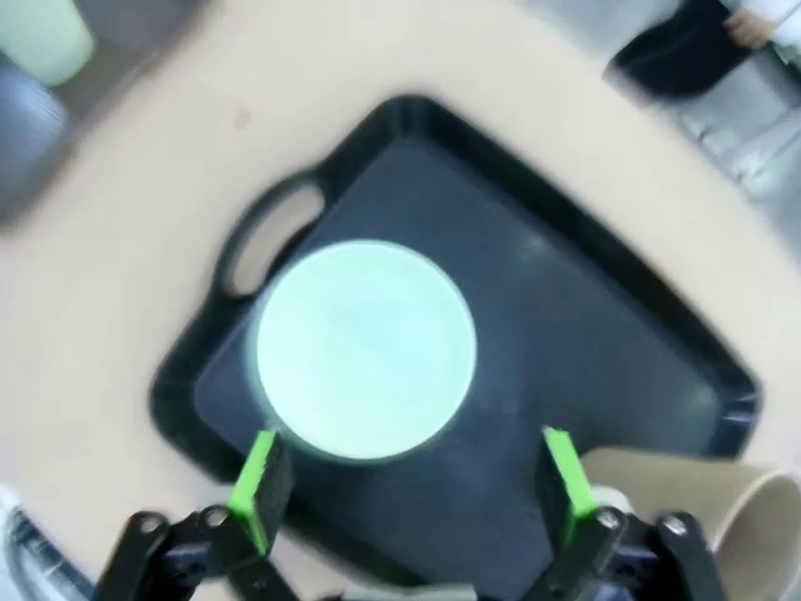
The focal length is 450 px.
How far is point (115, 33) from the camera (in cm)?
29.0
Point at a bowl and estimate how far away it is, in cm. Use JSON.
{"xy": [366, 349], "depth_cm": 23.9}
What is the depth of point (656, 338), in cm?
31.3
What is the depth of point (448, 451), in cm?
28.4
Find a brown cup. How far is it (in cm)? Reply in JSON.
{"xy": [704, 486], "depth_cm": 16.1}
